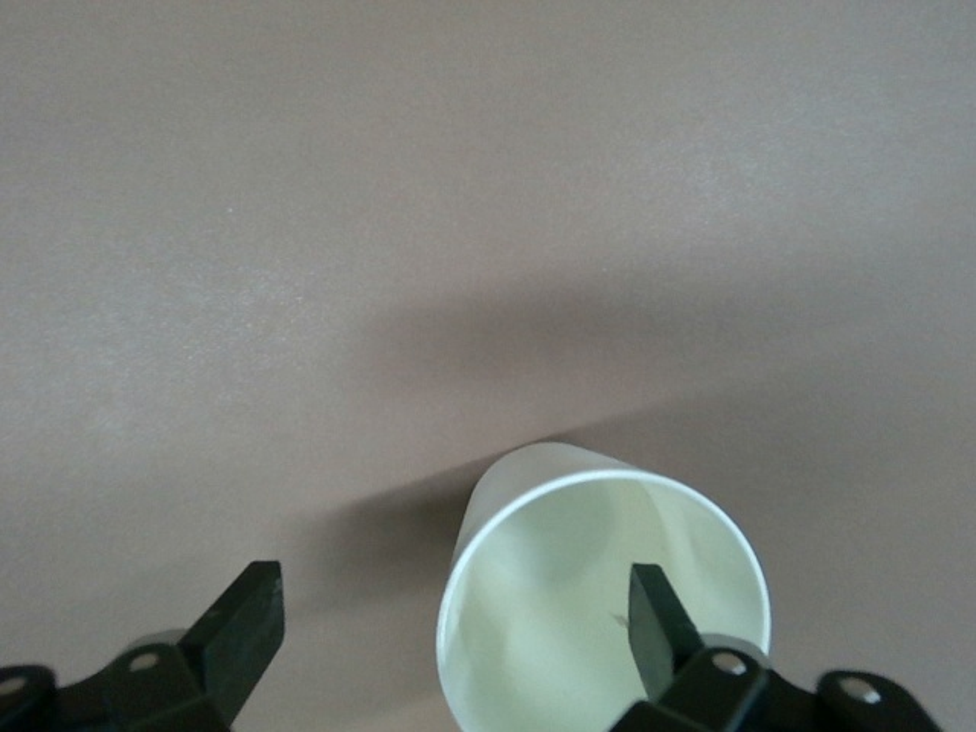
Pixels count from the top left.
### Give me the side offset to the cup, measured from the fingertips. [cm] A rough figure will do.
right: 3

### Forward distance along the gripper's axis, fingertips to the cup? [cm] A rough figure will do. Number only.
5

